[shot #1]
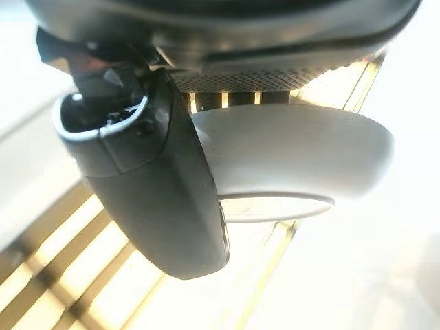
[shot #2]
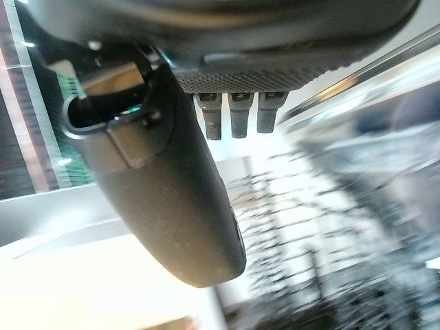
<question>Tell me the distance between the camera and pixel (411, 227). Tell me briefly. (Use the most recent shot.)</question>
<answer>Approximately 27.2 cm.</answer>
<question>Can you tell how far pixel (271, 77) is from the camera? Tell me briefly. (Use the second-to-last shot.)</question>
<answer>Around 6.8 cm.</answer>
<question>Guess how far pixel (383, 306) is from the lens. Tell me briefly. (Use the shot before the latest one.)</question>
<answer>Roughly 23.3 cm.</answer>
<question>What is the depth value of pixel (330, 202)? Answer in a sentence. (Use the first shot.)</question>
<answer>The depth is 11.9 cm.</answer>
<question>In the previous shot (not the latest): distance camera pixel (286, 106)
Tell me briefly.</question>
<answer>Looks like 9.3 cm.</answer>
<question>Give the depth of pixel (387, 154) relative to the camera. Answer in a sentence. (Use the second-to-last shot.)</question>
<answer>I'd say 10.9 cm.</answer>
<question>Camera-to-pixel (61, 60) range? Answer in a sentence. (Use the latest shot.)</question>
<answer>I'd estimate 4.7 cm.</answer>
